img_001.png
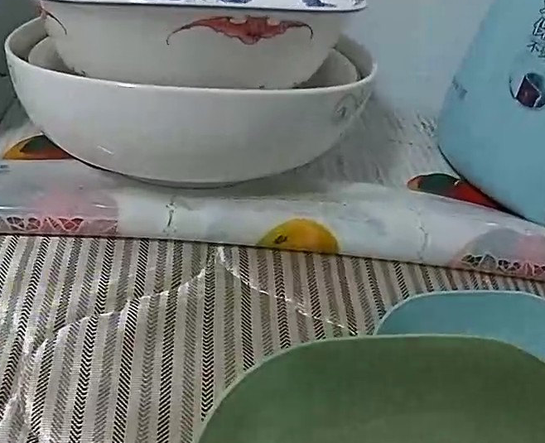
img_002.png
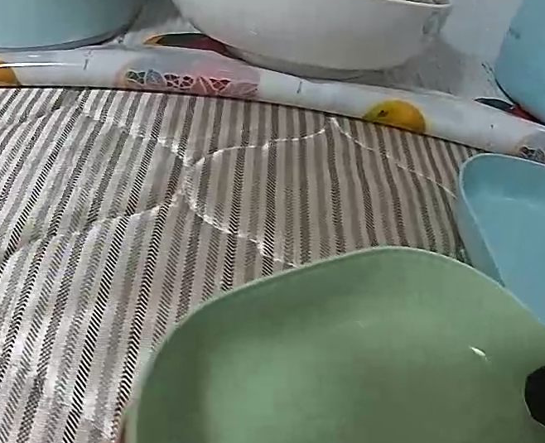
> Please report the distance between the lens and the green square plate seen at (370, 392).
16.1 centimeters
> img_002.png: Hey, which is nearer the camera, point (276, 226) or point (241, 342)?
point (241, 342)
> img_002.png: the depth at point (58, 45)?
32.1 centimeters
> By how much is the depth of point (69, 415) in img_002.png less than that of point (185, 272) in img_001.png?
7.6 centimeters
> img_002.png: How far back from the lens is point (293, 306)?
16.2 centimeters
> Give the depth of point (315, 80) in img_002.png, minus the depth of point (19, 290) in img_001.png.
9.7 centimeters
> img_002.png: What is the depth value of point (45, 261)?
19.7 centimeters
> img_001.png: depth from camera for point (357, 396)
14.2 centimeters
